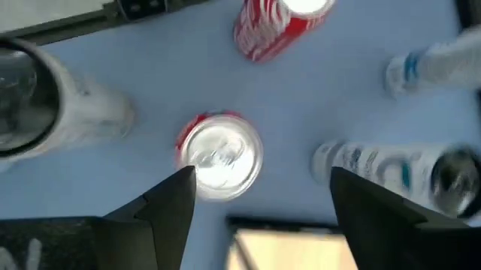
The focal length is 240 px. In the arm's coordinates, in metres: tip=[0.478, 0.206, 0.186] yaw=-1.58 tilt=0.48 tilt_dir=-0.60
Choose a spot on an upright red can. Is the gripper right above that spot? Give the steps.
Upright red can: at (219, 157)
Going straight down, the gripper lands at: (239, 167)
Gap right in the picture ≈ -0.014 m
Gap up in the picture ≈ 0.007 m
Picture right, in the arm's axes = (cos(yaw), sin(yaw)) = (cos(-1.58), sin(-1.58)) = (-0.009, -1.000)
Picture up, in the arm's axes = (-sin(yaw), cos(yaw)) = (1.000, -0.009)
Move = gap right · picture right + gap up · picture up = -0.014 · (-0.009, -1.000) + 0.007 · (1.000, -0.009) = (0.007, 0.014) m
New position = tip + move = (0.478, 0.206) + (0.007, 0.014) = (0.485, 0.220) m
Distance to move = √(0.007² + 0.014²) = 0.016 m
Lined up (within 0.02 m)? 0.016 < 0.02, so yes
